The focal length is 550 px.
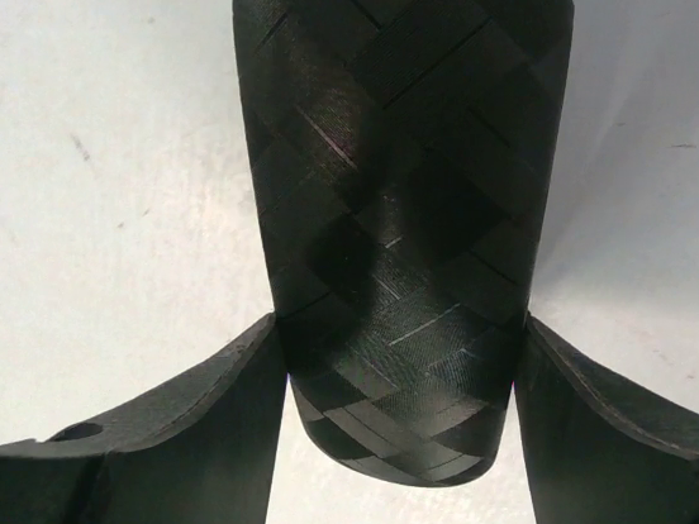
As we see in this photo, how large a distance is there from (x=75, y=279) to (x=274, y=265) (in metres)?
0.104

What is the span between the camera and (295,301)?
0.424 feet

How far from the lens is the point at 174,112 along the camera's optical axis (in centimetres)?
15.8

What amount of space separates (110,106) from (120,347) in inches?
3.60

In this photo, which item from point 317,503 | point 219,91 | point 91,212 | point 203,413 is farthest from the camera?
point 317,503

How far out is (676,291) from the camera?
0.143 meters

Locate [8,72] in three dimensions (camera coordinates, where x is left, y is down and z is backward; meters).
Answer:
(0.097, -0.054, -0.166)

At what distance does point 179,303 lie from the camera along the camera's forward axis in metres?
0.193

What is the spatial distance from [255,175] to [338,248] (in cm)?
2.5

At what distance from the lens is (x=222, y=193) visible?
16.7cm

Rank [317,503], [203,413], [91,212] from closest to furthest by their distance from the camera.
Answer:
[203,413] → [91,212] → [317,503]

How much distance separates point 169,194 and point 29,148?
0.150 feet

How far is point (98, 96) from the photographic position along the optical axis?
16.2 cm

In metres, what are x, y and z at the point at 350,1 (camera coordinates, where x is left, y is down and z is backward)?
(0.000, -0.044, -0.093)

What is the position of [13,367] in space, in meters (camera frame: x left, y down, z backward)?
(0.135, 0.043, -0.234)

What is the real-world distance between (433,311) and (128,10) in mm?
111

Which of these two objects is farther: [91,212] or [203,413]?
[91,212]

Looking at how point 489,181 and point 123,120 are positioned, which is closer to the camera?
point 489,181

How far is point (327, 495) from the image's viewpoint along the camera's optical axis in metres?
0.224

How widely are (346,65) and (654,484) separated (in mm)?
80

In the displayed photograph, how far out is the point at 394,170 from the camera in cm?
10.3

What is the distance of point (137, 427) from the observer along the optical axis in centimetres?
7.9

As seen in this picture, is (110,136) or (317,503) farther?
(317,503)
